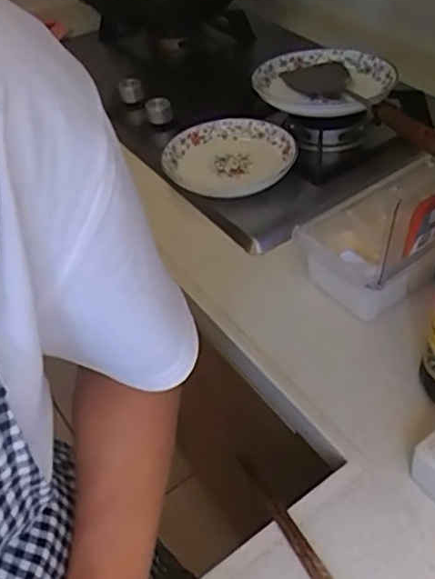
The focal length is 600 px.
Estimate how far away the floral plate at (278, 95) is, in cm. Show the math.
Edges: (251, 82), (397, 82)
Actual size ≈ 19.6 cm
Size in pixels = 397 - 251 = 146 px
Distance from the camera = focal length * actual size / size in pixels = 600 * 19.6 / 146 = 80.5 cm
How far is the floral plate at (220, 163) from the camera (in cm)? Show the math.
Edges: (160, 158), (296, 158)
Actual size ≈ 17.8 cm
Size in pixels = 296 - 160 = 136 px
Distance from the camera = focal length * actual size / size in pixels = 600 * 17.8 / 136 = 78.5 cm
